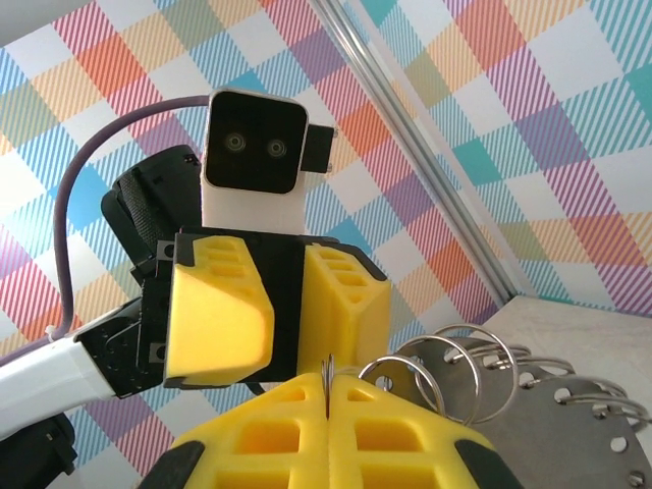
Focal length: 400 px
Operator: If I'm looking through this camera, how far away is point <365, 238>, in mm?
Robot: Its depth is about 833 millimetres.
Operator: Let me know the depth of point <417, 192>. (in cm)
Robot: 86.0 centimetres.
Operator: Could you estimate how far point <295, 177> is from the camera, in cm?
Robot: 18.9 centimetres, roughly.
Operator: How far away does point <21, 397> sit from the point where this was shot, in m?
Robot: 0.303 metres from the camera.
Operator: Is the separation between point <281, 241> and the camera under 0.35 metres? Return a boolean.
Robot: True
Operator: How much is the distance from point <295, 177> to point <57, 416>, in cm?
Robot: I get 37.2 centimetres.
